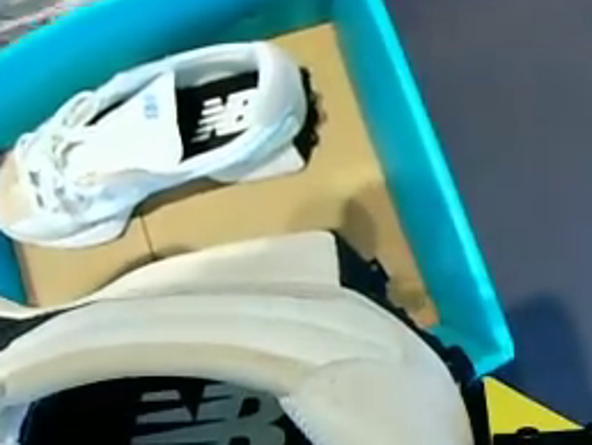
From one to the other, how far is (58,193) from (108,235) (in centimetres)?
7.8

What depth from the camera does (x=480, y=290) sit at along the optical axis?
25.9 cm

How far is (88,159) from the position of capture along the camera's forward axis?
32.3 cm

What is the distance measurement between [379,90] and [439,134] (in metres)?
0.11

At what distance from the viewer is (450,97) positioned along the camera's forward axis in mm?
411

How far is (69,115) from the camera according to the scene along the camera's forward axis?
316mm

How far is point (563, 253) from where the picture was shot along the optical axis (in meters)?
0.39

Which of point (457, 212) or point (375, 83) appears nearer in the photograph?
point (457, 212)

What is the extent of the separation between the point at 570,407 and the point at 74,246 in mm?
468

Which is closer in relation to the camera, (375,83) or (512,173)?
(375,83)

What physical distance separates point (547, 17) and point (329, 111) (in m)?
0.25

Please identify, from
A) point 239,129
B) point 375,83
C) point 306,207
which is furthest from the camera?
point 306,207

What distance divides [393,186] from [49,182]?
264mm

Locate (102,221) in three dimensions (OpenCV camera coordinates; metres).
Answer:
(-0.158, 0.000, 0.368)

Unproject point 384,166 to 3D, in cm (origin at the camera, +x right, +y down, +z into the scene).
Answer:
(7.1, -4.6, 38.8)

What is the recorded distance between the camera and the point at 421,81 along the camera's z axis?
413 millimetres

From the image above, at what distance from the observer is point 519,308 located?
1.285 ft

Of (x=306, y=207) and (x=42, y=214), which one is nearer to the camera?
(x=42, y=214)

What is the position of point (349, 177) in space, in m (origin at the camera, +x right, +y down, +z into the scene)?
(0.045, -0.037, 0.402)

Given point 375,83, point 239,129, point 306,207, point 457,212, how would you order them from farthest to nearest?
point 306,207
point 239,129
point 375,83
point 457,212

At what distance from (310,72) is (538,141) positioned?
0.719 ft

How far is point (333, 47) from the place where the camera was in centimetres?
41.0

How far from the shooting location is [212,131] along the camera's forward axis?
1.201ft
